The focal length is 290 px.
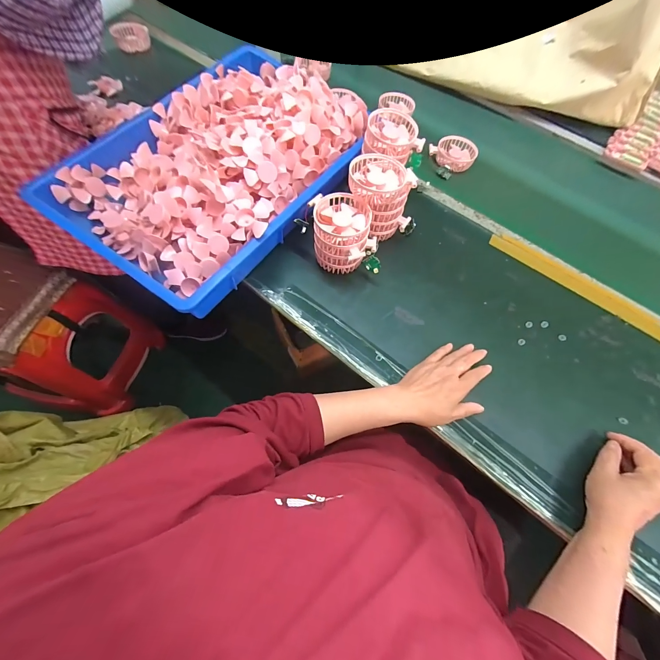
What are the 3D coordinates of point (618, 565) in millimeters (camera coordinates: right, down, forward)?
(320, 261, 324)

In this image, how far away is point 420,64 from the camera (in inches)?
32.46

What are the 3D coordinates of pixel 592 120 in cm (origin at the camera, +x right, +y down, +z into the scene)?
(68.8, -55.0, 76.6)

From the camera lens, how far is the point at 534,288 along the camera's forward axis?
53.3cm

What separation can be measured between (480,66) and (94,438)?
1.390 m

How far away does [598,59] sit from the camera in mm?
716

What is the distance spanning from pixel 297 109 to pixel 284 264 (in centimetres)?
27.5

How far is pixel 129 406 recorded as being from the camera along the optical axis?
40.69 inches

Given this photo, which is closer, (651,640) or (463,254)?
(463,254)

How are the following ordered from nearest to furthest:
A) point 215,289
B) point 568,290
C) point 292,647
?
point 292,647 < point 215,289 < point 568,290

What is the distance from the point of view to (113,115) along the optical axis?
2.112ft

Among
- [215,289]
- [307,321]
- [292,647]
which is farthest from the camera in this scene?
[307,321]

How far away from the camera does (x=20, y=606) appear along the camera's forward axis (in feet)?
0.386

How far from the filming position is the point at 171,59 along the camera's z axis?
802mm

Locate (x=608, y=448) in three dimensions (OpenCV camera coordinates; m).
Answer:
(0.380, 0.162, 0.399)

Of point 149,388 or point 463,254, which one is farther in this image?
point 149,388

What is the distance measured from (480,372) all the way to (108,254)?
1.877 feet

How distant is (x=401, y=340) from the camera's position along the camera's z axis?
48.3 centimetres

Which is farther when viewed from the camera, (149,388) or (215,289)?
(149,388)

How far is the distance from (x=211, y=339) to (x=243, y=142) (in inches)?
33.98

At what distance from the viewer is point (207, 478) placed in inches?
7.77

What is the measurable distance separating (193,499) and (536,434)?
46.4 cm

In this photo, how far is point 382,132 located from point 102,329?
1.198m
